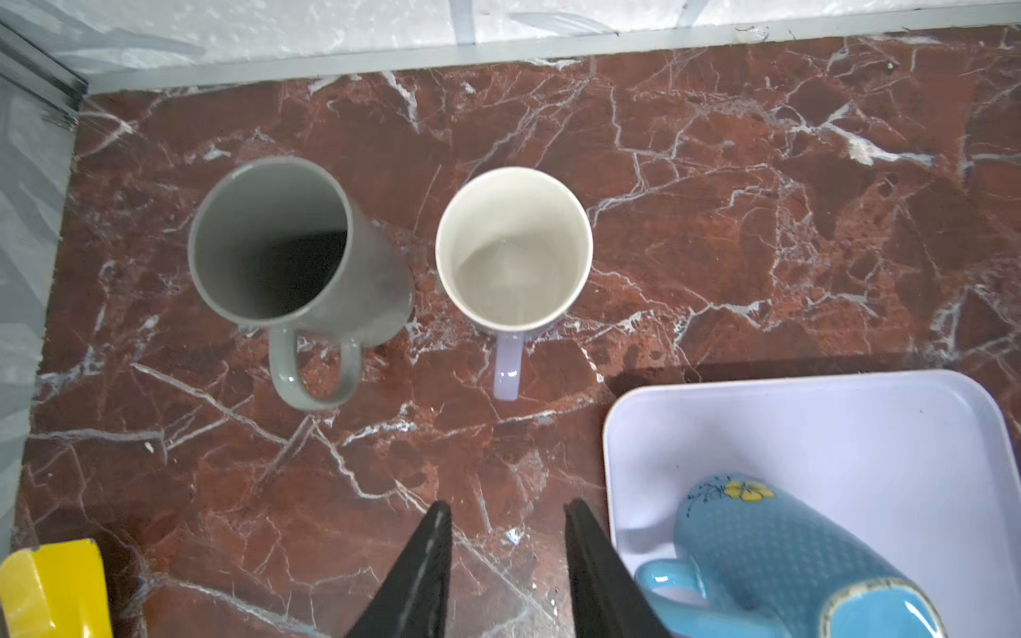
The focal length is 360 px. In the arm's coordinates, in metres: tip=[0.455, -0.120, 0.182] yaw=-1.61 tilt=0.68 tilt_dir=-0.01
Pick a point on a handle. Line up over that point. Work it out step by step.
Handle: at (508, 340)
Going straight down, the gripper lands at: (510, 446)
Error right in the image ≈ 0.000 m
Error up in the image ≈ 0.061 m
Image right, in the arm's axes = (cos(yaw), sin(yaw)) = (cos(-1.61), sin(-1.61)) = (-0.039, -0.999)
Image up, in the arm's axes = (-sin(yaw), cos(yaw)) = (0.999, -0.039)
Move = error right × image right + error up × image up = 0.000 × (-0.039, -0.999) + 0.061 × (0.999, -0.039) = (0.061, -0.002) m
Goal = tip + move = (0.455, -0.120) + (0.061, -0.002) = (0.516, -0.122) m
Distance to move = √(0.061² + (-0.002)²) = 0.061 m
Lined up before the move (within 0.02 m)? 0.061 ≥ 0.02, so no
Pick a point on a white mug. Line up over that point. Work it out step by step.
White mug: at (516, 231)
Going straight down, the gripper lands at: (510, 446)
Error right in the image ≈ 0.004 m
Error up in the image ≈ 0.145 m
Image right, in the arm's axes = (cos(yaw), sin(yaw)) = (cos(-1.61), sin(-1.61)) = (-0.039, -0.999)
Image up, in the arm's axes = (-sin(yaw), cos(yaw)) = (0.999, -0.039)
Move = error right × image right + error up × image up = 0.004 × (-0.039, -0.999) + 0.145 × (0.999, -0.039) = (0.145, -0.010) m
Goal = tip + move = (0.455, -0.120) + (0.145, -0.010) = (0.600, -0.130) m
Distance to move = √(0.145² + (-0.010)²) = 0.145 m
Lined up before the move (within 0.02 m)? 0.145 ≥ 0.02, so no
